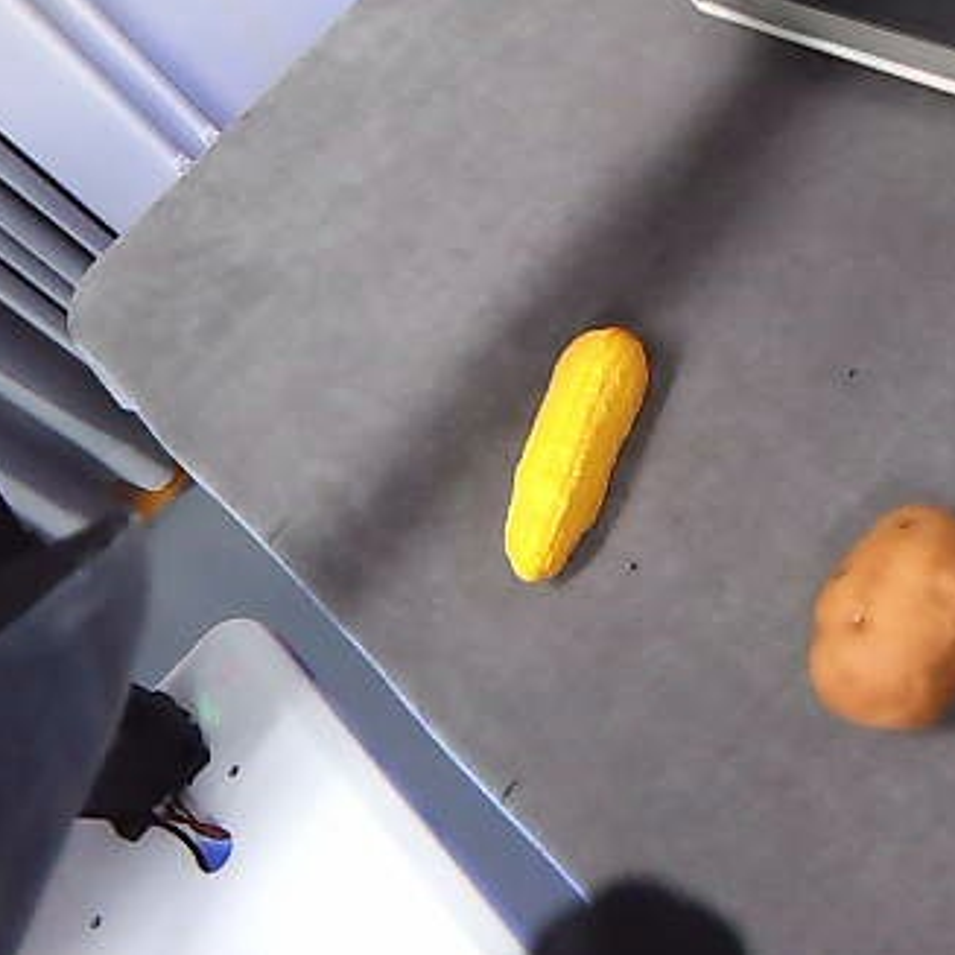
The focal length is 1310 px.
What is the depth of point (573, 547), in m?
0.632
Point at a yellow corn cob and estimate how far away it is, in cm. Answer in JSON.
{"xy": [576, 451], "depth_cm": 63.1}
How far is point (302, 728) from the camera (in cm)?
64.4
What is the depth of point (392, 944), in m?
0.063
